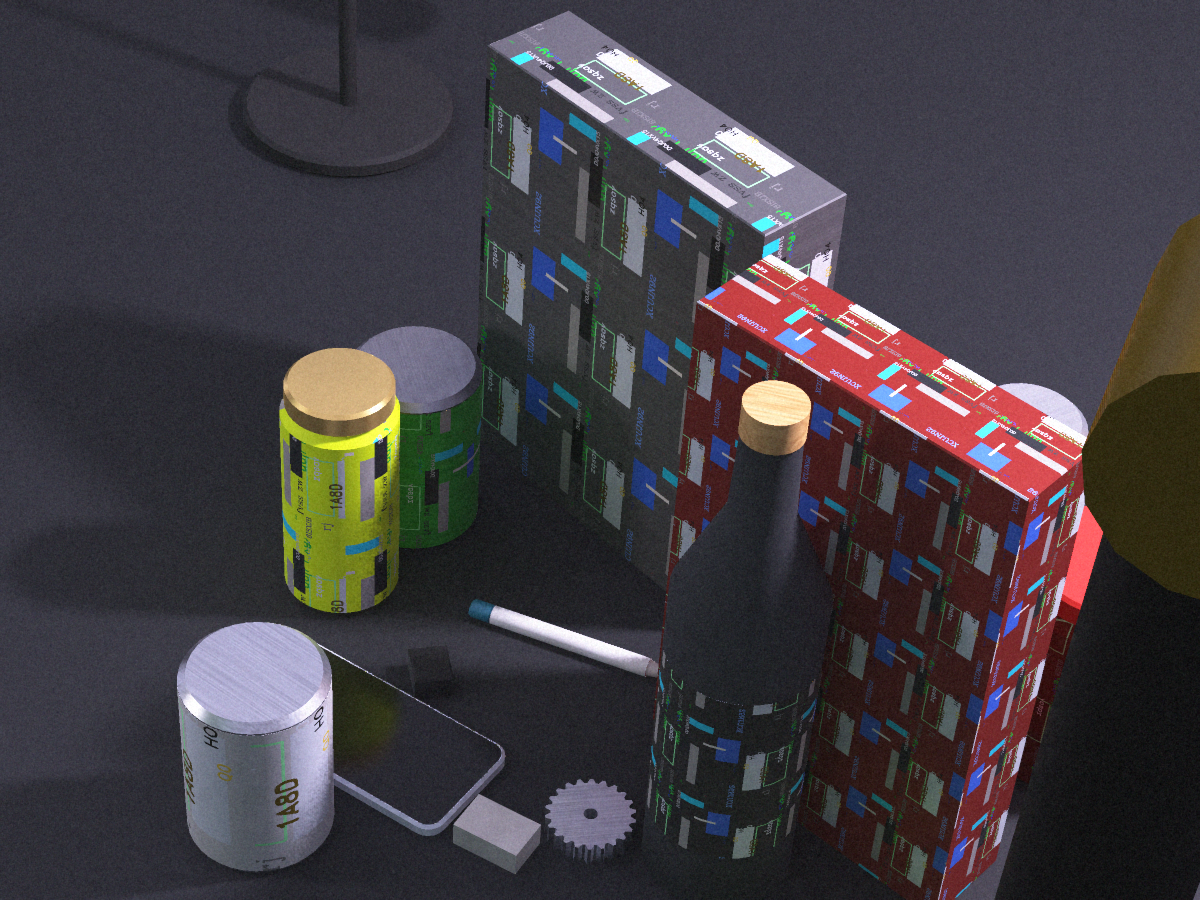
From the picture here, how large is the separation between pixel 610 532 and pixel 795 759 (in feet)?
0.900

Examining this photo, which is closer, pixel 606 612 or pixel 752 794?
pixel 752 794

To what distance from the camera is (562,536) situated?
147.9 centimetres

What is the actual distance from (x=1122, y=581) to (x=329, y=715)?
0.680 metres

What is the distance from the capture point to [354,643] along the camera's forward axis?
1.406m

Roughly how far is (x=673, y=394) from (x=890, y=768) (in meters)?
0.237

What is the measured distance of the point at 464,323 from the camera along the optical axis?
161.9 centimetres

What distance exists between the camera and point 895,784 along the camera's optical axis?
4.120 ft

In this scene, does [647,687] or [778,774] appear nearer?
[778,774]

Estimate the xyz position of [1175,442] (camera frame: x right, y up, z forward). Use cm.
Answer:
(12.8, 0.2, 57.1)

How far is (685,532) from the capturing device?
1.277 m

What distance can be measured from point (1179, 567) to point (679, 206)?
71.7 centimetres

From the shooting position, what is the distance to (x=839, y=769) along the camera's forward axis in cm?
128.2

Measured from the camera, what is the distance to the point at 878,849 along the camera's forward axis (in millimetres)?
1291

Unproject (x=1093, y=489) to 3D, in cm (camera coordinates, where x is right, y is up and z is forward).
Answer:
(11.3, -0.9, 58.8)

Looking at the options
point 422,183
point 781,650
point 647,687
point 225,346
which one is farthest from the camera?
point 422,183

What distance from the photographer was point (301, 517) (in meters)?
1.376
